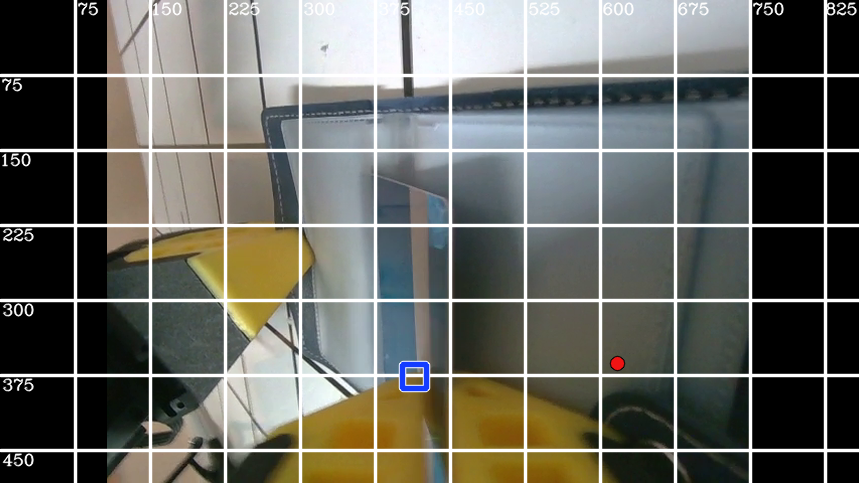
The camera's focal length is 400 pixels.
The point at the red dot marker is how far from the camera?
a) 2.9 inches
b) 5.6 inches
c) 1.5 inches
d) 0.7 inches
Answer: a)
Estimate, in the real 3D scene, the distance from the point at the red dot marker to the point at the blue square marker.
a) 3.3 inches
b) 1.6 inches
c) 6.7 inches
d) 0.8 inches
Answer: b)
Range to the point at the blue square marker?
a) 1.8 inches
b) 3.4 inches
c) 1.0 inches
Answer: b)
